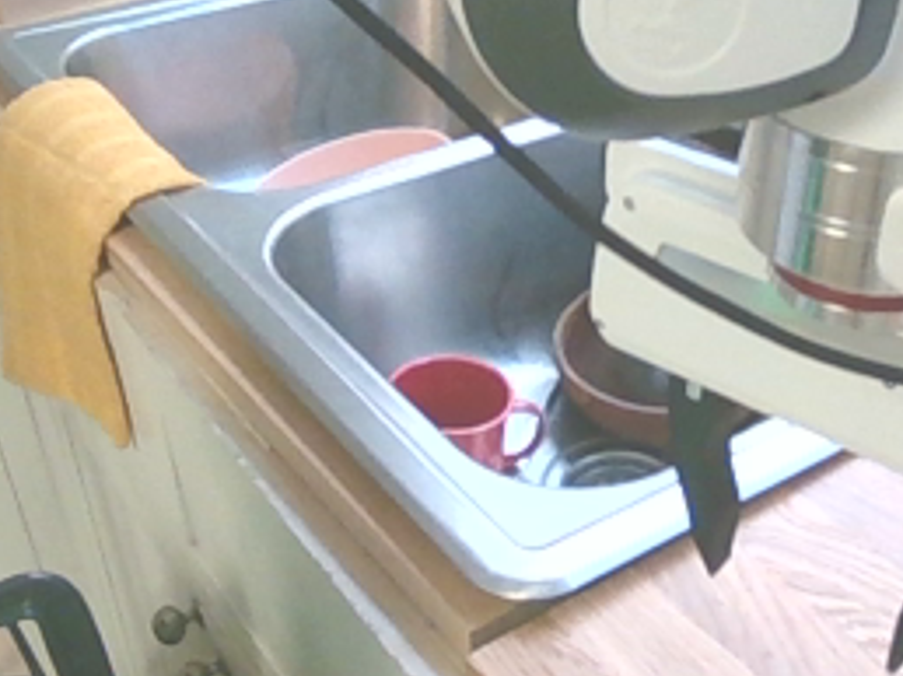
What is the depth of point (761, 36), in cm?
33.3
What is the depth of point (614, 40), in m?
0.328
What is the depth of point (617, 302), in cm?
50.6
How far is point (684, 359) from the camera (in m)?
0.499
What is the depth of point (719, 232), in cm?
46.2
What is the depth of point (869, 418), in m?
0.459
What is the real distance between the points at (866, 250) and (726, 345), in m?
0.092
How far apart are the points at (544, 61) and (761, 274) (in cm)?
15.1
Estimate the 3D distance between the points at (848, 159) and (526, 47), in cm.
10.5
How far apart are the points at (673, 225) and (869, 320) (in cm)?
7.6
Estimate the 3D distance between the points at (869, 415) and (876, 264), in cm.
7.3
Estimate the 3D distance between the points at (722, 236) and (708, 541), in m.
0.141
